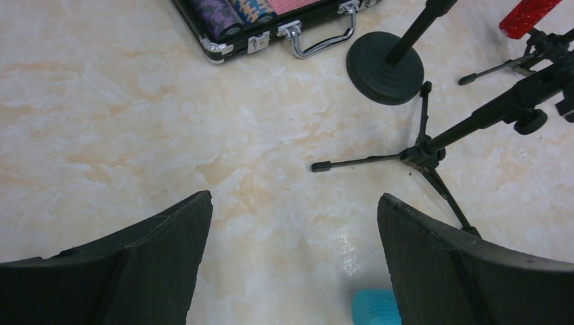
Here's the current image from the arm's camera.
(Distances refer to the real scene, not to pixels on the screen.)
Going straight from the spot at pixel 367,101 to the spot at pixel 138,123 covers 27.5 cm.
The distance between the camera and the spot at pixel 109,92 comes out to 31.5 cm.
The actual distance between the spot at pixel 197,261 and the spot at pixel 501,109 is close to 24.5 cm.
